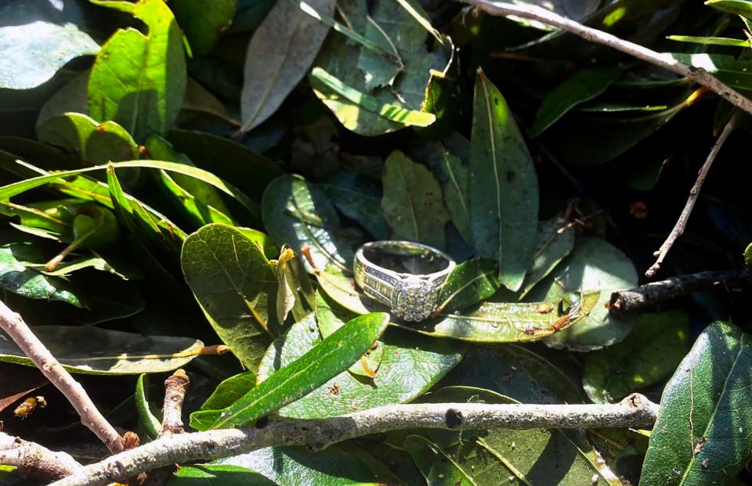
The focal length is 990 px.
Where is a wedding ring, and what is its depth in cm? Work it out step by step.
Position in the image: (403, 276)
Edge pixels: (355, 261), (440, 288)
Size in the image = √((440 - 355)² + (288 - 261)²) = 89 px
Physical size ≈ 1.9 cm
Depth = focal length · physical size / size in the image = 990 · 1.9 / 89 = 21.1 cm
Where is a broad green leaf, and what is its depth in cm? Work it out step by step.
Position in the image: (500, 186)
Edge pixels: (482, 72), (513, 289)
Size in the image = √((513 - 482)² + (289 - 72)²) = 219 px
Physical size ≈ 4.8 cm
Depth = focal length · physical size / size in the image = 990 · 4.8 / 219 = 21.7 cm
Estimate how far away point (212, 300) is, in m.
0.197
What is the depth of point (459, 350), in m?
0.198
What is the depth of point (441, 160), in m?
0.224
